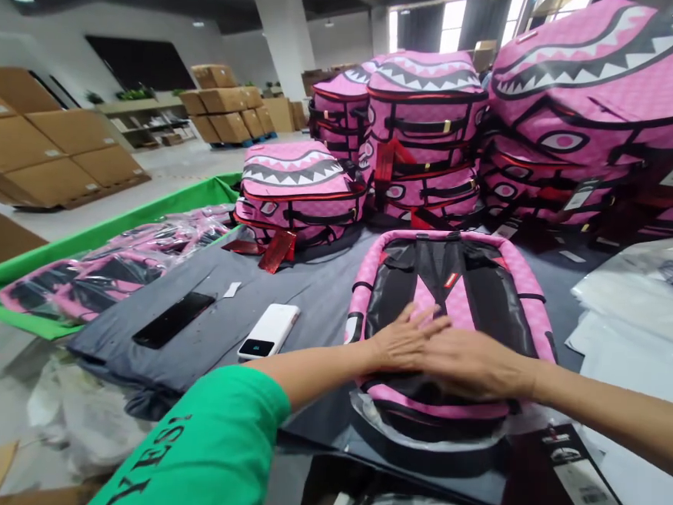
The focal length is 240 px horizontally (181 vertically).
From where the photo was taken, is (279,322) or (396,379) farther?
(279,322)

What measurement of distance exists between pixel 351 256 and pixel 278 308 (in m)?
0.276

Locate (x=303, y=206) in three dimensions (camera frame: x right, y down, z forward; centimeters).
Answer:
(-8.0, -15.8, 63.7)

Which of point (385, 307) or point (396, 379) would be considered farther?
point (385, 307)

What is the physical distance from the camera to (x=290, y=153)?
0.825 meters

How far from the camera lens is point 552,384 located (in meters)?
0.219

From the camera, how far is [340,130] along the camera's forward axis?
0.959 metres

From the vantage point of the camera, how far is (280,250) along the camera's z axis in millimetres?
678

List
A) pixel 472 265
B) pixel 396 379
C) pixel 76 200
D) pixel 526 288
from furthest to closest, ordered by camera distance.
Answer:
pixel 76 200
pixel 472 265
pixel 526 288
pixel 396 379

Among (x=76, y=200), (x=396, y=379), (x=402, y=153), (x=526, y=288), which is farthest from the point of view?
(x=76, y=200)

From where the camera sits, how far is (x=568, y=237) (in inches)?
24.33

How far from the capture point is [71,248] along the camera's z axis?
5.058 feet

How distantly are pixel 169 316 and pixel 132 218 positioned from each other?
1.654 meters

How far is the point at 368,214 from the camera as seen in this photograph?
2.911 ft

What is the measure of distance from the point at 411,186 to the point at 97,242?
6.210ft

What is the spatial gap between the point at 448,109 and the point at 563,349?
0.709 meters

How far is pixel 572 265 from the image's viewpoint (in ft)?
1.832

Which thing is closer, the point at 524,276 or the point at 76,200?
the point at 524,276

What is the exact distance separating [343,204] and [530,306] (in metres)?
0.509

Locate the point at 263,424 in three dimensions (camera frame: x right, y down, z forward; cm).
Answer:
(-5.9, 18.8, 20.2)

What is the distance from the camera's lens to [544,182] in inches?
22.46

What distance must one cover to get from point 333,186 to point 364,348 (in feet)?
2.036

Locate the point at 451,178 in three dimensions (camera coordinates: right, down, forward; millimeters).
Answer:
(327, -279, 654)
